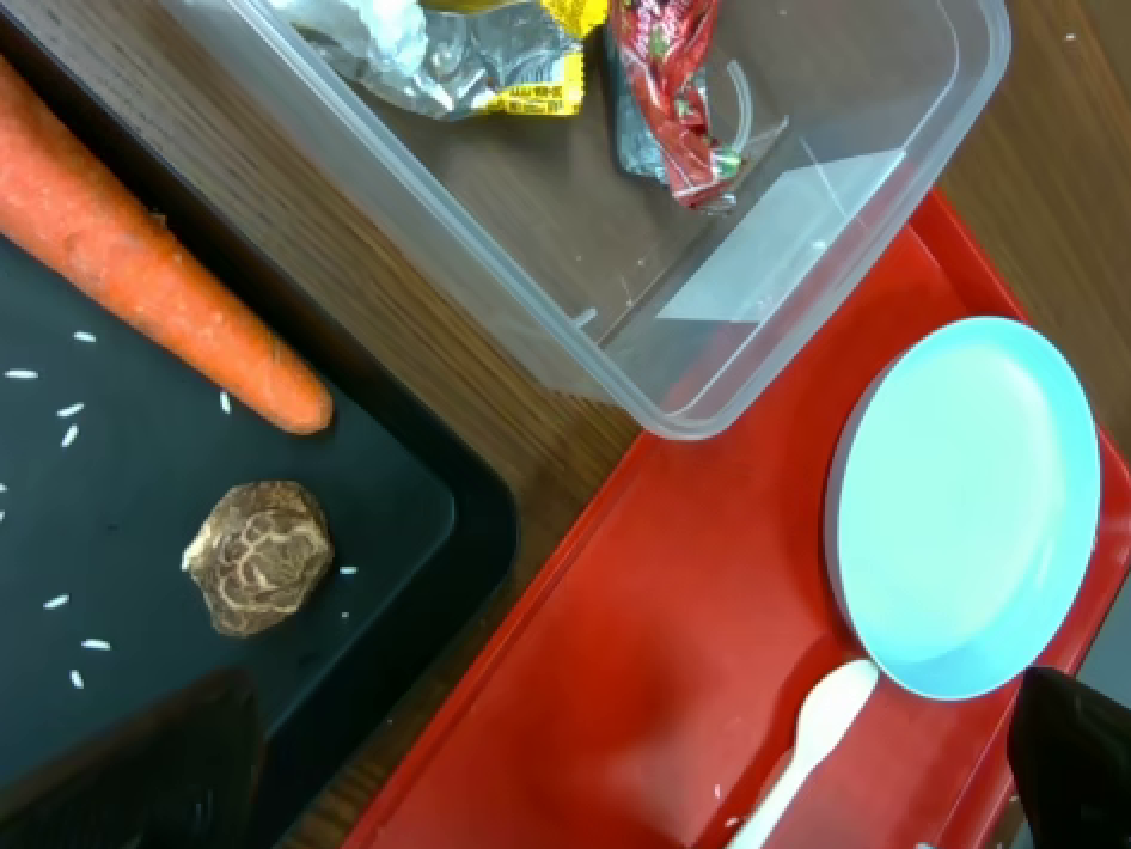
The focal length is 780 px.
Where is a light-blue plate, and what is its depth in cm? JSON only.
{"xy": [967, 479], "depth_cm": 39.4}
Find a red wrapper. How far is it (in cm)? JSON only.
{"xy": [658, 49], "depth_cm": 28.1}
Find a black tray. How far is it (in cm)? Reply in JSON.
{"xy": [106, 501], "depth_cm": 22.4}
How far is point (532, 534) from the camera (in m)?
0.289
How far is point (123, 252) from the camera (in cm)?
19.9
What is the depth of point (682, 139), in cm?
28.1
